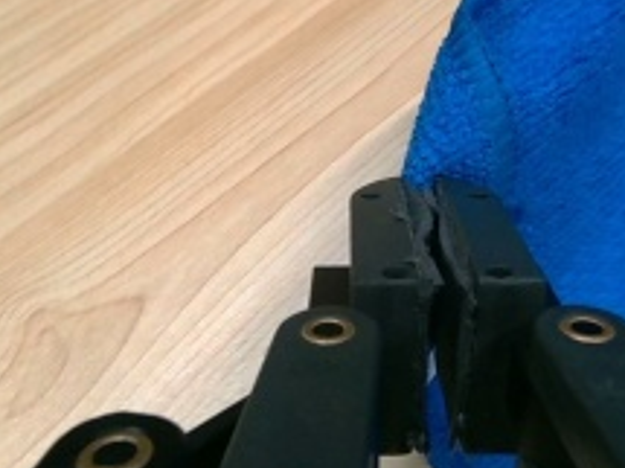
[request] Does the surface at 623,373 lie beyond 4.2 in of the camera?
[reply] No
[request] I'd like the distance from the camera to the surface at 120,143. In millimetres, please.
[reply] 183 mm
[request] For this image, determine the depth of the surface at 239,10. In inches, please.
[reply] 8.1 in
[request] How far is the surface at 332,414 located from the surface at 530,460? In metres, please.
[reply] 0.032 m
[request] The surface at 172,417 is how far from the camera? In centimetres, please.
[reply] 13.9 cm
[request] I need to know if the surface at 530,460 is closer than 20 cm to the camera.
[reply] Yes
